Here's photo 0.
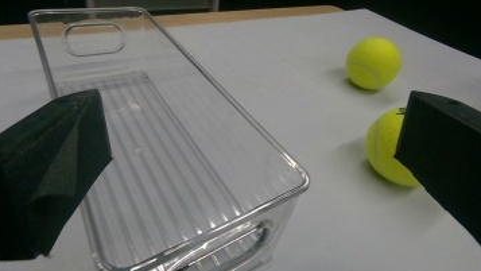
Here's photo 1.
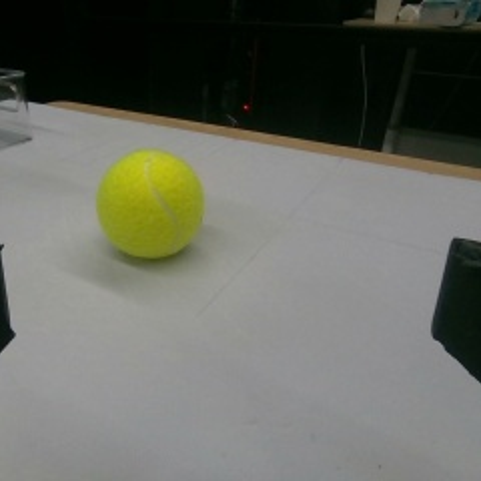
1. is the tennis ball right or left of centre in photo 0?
Right
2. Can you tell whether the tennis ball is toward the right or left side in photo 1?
Left
